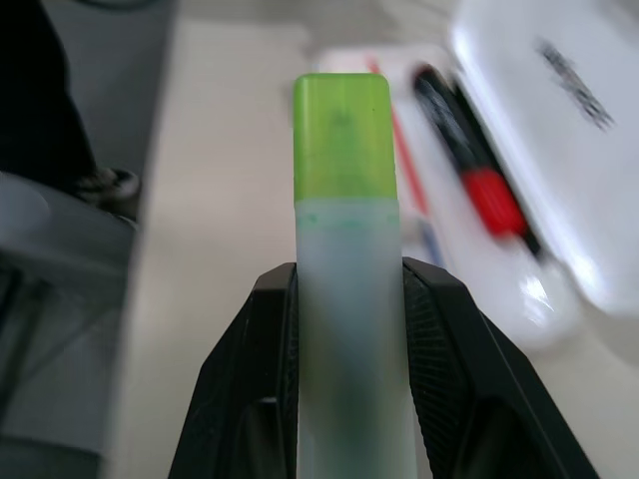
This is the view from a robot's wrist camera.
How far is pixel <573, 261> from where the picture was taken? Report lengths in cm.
I'd say 16.2 cm.
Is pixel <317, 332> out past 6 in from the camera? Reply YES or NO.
NO
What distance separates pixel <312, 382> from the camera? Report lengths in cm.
About 8.5 cm.
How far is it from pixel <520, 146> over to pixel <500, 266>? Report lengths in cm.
They're about 7.2 cm apart.
